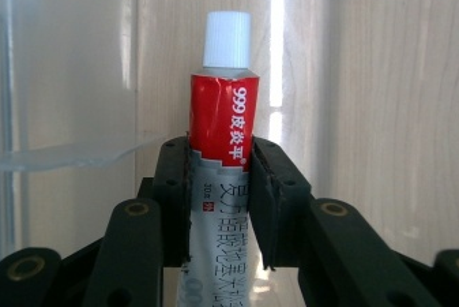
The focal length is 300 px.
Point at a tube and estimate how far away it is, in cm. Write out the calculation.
Pixel: (214, 281)
Edges: (191, 157), (249, 161)
Size in the image = sqrt((249 - 191)^2 + (161 - 157)^2) = 58 px
Real size: about 1.8 cm
Depth = focal length * real size / size in the image = 300 * 1.8 / 58 = 9.3 cm
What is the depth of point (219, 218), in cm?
9.4
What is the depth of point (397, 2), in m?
0.14
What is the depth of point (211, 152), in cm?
9.2
